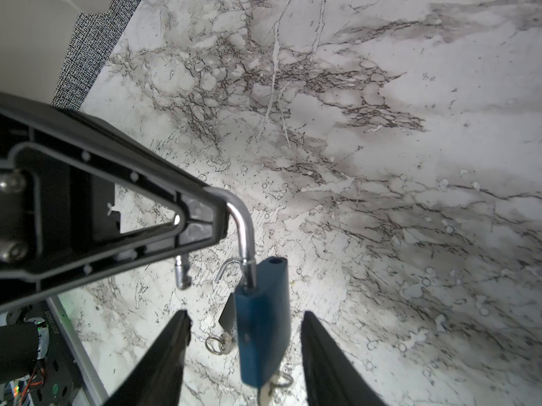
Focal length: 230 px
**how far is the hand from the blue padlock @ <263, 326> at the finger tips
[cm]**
Estimated at 1.2cm.

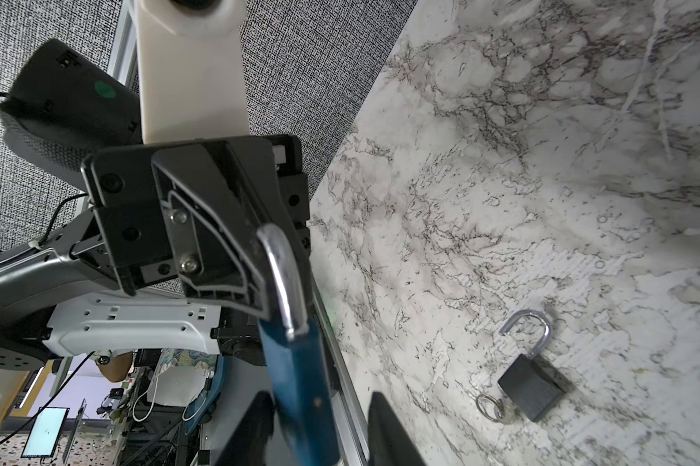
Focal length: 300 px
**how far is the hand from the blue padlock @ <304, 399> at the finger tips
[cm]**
Estimated at 2.1cm.

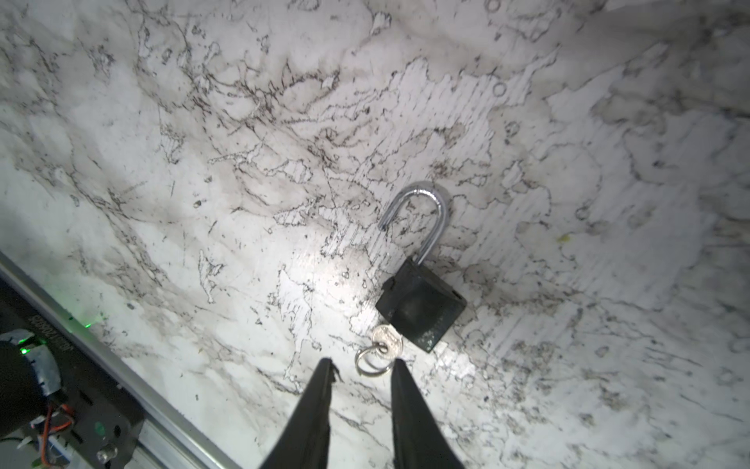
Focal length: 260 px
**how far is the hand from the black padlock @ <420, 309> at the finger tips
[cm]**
Estimated at 3.7cm.

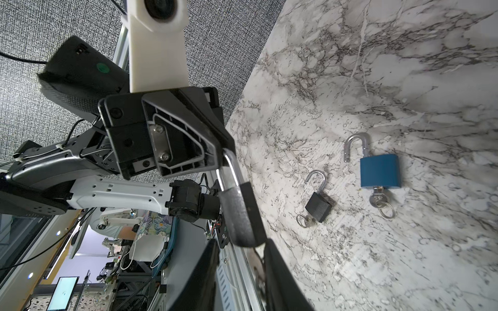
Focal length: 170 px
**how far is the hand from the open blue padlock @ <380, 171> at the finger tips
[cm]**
Estimated at 19.2cm.

